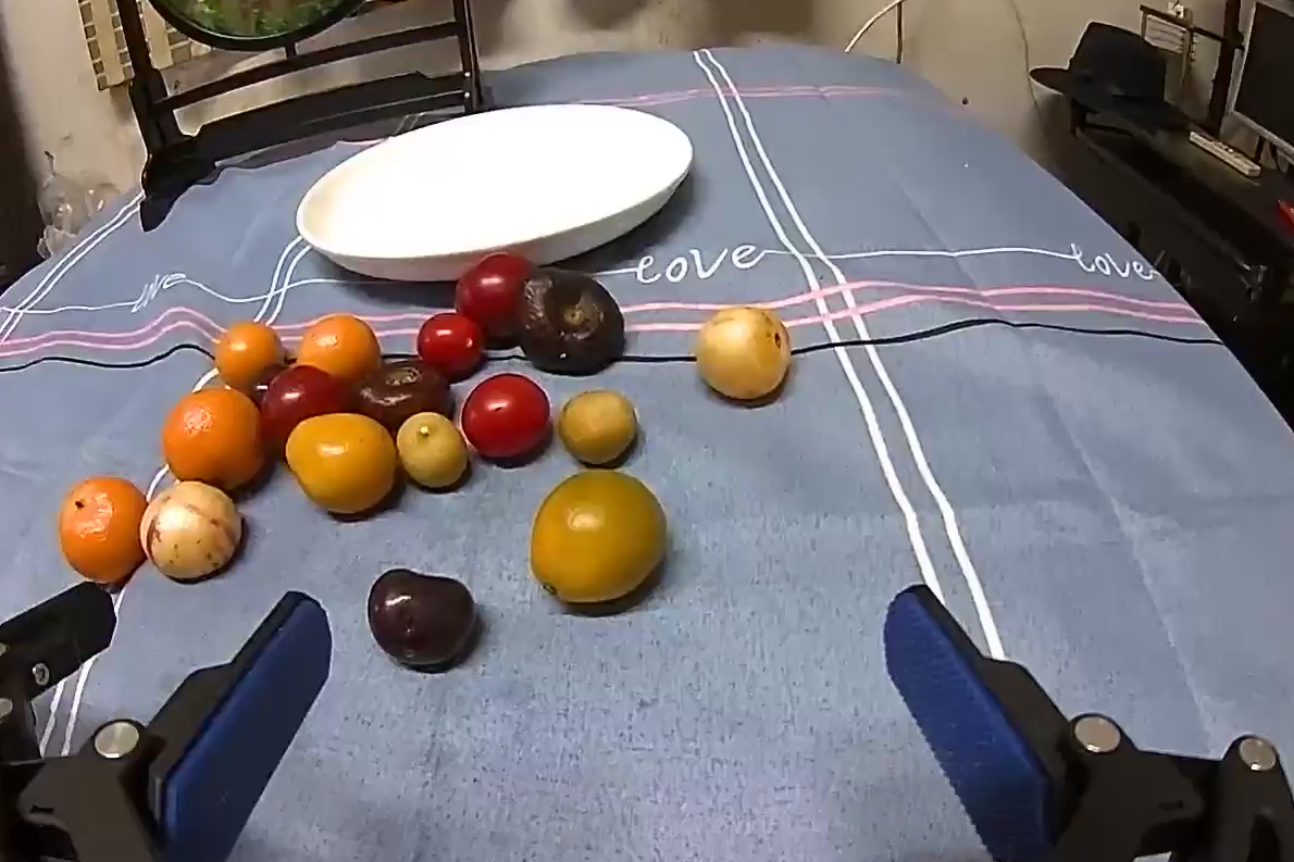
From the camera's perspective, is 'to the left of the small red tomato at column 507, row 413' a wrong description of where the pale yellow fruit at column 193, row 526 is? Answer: No.
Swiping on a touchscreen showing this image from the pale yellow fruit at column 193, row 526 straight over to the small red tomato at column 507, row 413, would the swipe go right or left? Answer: Right.
